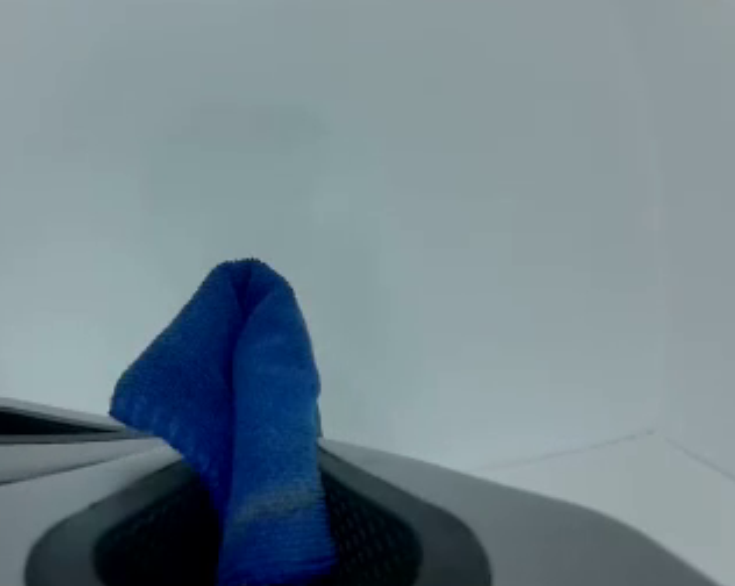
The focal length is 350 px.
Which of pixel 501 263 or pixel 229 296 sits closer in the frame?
pixel 229 296

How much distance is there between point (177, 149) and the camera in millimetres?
440

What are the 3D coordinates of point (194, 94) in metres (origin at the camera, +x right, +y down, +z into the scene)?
(-0.250, -0.303, 0.432)

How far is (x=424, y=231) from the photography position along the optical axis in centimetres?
51.8

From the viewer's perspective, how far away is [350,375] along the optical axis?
1.720ft

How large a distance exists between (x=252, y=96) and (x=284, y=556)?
1.768 ft

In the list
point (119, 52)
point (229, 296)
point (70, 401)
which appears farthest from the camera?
point (70, 401)

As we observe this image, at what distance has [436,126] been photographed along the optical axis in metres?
0.505

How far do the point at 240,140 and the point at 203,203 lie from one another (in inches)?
4.32

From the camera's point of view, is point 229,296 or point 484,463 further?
point 484,463

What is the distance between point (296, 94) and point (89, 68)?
1.199 ft

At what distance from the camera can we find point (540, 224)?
54.7cm

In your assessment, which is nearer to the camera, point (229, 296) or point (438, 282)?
point (229, 296)

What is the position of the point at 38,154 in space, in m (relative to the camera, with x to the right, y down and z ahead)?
(-0.541, -0.229, 0.391)

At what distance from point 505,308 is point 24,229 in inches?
31.83

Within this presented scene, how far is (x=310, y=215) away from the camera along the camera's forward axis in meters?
0.490

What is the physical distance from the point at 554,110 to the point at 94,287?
80.9 centimetres

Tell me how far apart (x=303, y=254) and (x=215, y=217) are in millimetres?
142

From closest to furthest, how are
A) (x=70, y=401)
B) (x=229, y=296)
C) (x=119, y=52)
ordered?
(x=229, y=296) → (x=119, y=52) → (x=70, y=401)

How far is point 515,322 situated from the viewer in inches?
21.76

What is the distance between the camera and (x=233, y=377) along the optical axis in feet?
0.315

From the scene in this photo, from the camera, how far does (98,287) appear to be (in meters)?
0.444

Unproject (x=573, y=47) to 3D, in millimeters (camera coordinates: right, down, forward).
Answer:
(397, -418, 534)
